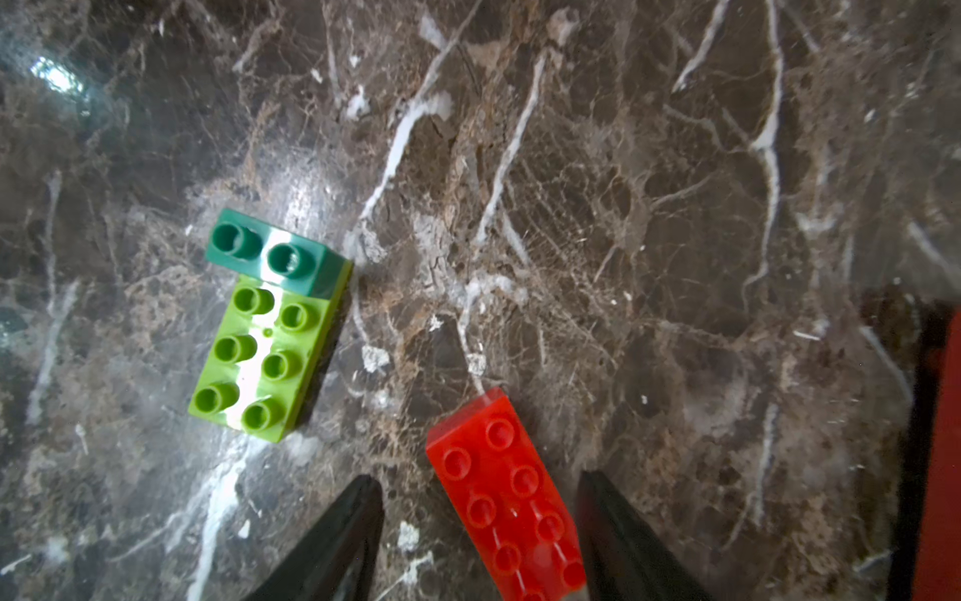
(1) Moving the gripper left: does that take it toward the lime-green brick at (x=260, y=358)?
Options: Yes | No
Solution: Yes
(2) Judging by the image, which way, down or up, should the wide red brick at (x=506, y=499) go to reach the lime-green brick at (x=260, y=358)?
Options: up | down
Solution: up
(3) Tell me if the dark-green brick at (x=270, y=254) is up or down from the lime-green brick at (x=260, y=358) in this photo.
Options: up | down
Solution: up
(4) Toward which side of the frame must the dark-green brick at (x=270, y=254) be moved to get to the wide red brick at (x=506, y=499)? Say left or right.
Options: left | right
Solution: right
